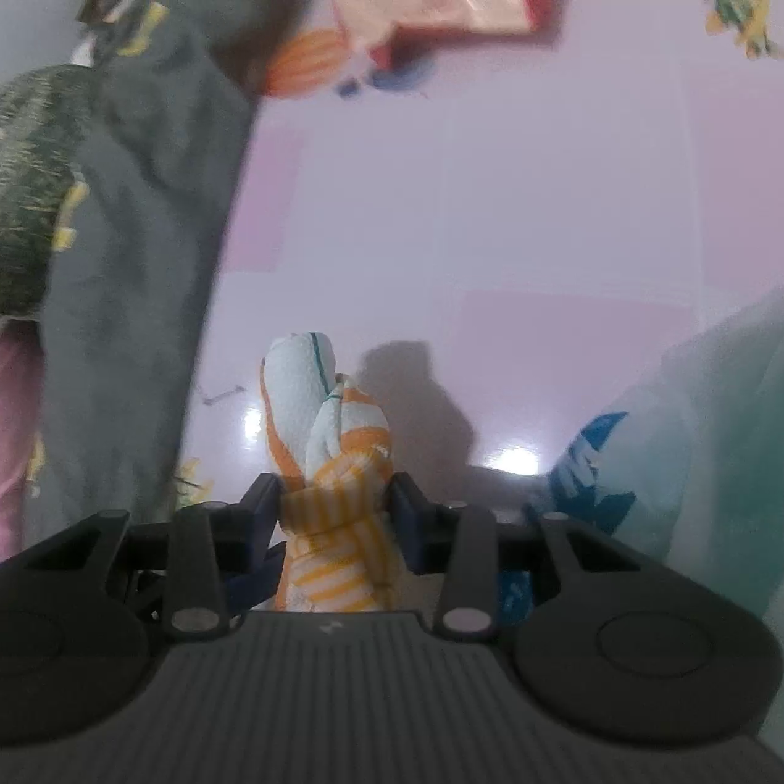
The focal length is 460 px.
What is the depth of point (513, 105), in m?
0.177
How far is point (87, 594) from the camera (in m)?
0.058
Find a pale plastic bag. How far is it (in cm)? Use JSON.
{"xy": [699, 469], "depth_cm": 8.9}
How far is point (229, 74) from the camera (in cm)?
25.0
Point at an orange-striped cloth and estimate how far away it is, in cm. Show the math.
Pixel: (325, 430)
Endpoints: (281, 476), (392, 468)
Span in pixels = sqrt((392 - 281)**2 + (476 - 468)**2) = 111 px
Actual span ~ 3.3 cm
Depth = focal length * actual span / span in pixels = 460 * 3.3 / 111 = 13.7 cm
